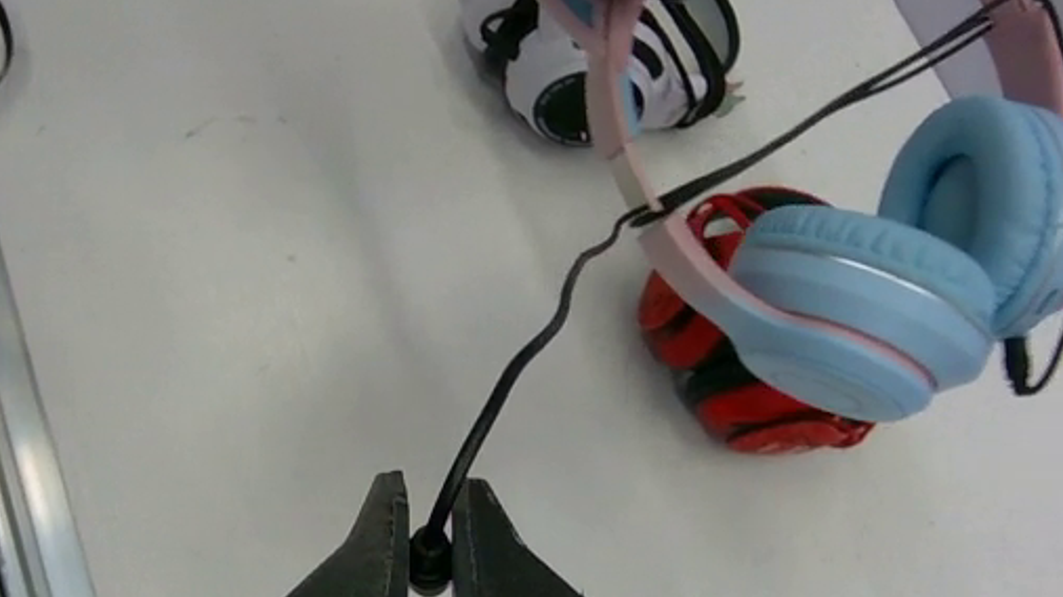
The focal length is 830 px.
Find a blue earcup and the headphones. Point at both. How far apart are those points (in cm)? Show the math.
Blue earcup: pixel (910, 303), depth ≈ 26.5 cm
Headphones: pixel (522, 49), depth ≈ 48.0 cm
Offset across the image ≈ 19.1 cm
Depth offset = 48.0 − 26.5 = 21.5 cm
Straight-line distance = √(offset across the image² + depth offset²) = √(19.1² + 21.5²) = 28.8 cm
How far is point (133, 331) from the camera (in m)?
0.438
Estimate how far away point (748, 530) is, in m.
0.489
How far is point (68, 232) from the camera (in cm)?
44.6
